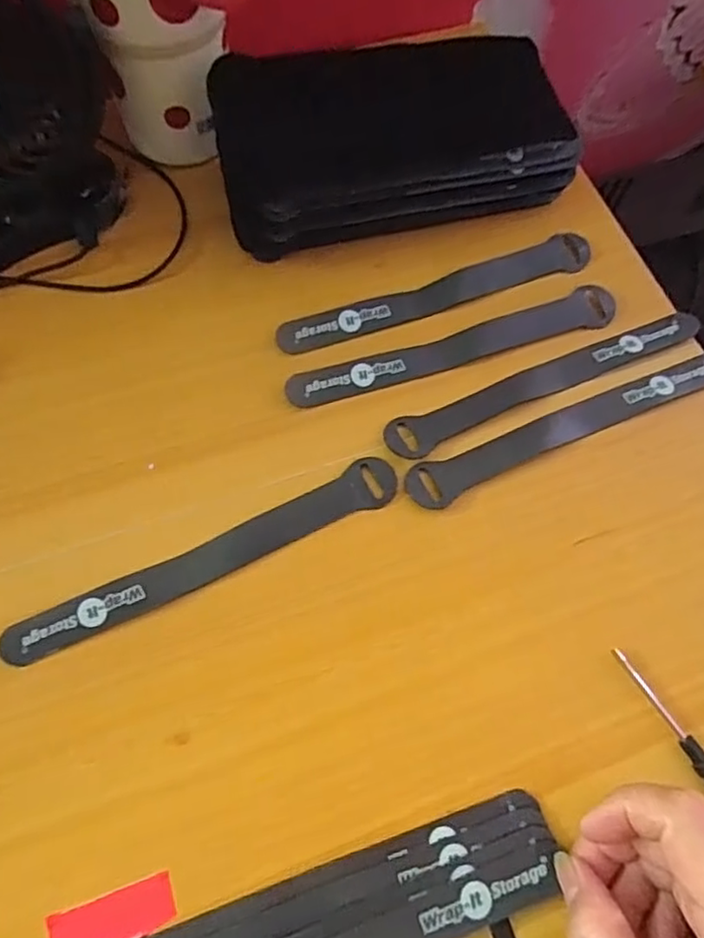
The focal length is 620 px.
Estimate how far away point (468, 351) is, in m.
0.347
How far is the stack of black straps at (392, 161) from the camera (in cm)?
35.6
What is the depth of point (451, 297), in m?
0.361
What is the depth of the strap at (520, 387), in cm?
34.2
